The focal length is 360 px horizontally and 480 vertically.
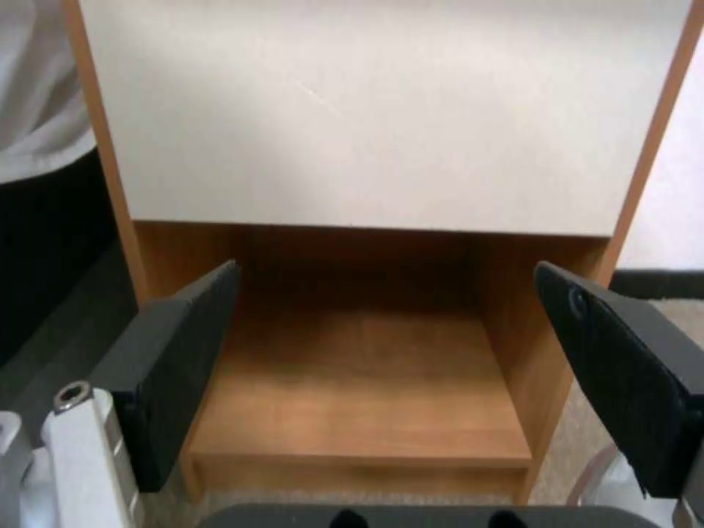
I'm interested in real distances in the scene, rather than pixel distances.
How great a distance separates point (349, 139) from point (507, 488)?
0.36m

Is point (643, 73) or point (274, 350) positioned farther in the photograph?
point (274, 350)

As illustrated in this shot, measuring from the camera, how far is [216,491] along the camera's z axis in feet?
1.35

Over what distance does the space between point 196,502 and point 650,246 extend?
804 millimetres

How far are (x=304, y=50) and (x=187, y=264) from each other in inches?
8.40

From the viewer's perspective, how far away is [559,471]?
45.3 cm

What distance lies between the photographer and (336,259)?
0.62 meters

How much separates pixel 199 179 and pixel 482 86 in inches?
7.27

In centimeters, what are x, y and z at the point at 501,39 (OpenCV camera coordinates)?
(8.4, -9.5, 20.3)

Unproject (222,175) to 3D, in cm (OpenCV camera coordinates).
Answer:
(-8.7, -4.2, 23.7)

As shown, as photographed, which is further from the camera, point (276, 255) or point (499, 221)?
point (276, 255)

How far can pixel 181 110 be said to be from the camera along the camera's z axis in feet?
0.71

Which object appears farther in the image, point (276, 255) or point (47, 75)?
point (276, 255)

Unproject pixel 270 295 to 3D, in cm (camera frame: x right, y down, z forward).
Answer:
(-12.6, 3.9, 54.6)

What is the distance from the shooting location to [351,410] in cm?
41.6

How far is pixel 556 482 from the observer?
444 millimetres

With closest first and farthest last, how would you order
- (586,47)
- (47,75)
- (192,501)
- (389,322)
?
(586,47) → (47,75) → (192,501) → (389,322)

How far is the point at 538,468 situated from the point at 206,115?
1.363 feet

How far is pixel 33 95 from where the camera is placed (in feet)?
0.80

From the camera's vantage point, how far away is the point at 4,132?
230 millimetres

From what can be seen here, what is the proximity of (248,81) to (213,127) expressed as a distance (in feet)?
0.11

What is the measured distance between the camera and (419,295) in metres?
0.56

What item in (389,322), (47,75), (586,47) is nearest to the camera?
(586,47)
